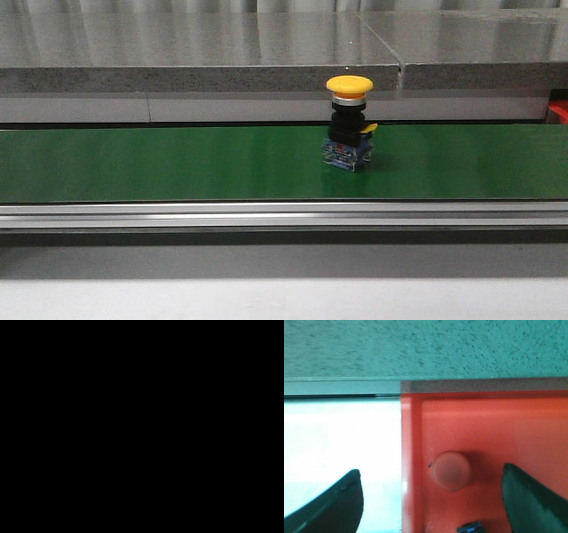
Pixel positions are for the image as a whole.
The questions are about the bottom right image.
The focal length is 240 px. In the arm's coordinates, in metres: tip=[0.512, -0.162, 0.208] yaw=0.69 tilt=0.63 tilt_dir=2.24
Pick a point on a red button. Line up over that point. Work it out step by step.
Red button: pixel (452, 470)
Where the gripper would land: (433, 485)
Gap right in the picture ≈ 0.017 m
Gap up in the picture ≈ 0.013 m
Picture right, in the arm's axes = (cos(yaw), sin(yaw)) = (cos(0.69), sin(0.69)) = (0.771, 0.637)
Picture up, in the arm's axes = (-sin(yaw), cos(yaw)) = (-0.637, 0.771)
Move = gap right · picture right + gap up · picture up = 0.017 · (0.771, 0.637) + 0.013 · (-0.637, 0.771) = (0.005, 0.021) m
Goal = tip + move = (0.512, -0.162) + (0.005, 0.021) = (0.517, -0.141) m
Distance to move = √(0.005² + 0.021²) = 0.022 m
Lined up before moving (within 0.02 m)? 0.022 ≥ 0.02, so no
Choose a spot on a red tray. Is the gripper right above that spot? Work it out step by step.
Red tray: pixel (411, 455)
Where the gripper would land: (433, 485)
Gap right in the picture ≈ -0.024 m
Gap up in the picture ≈ 0.033 m
Picture right, in the arm's axes = (cos(yaw), sin(yaw)) = (cos(0.69), sin(0.69)) = (0.771, 0.637)
Picture up, in the arm's axes = (-sin(yaw), cos(yaw)) = (-0.637, 0.771)
Move = gap right · picture right + gap up · picture up = -0.024 · (0.771, 0.637) + 0.033 · (-0.637, 0.771) = (-0.040, 0.010) m
Goal = tip + move = (0.512, -0.162) + (-0.040, 0.010) = (0.472, -0.152) m
Distance to move = √((-0.040)² + 0.010²) = 0.041 m
Lined up (within 0.02 m)? 0.041 ≥ 0.02, so no
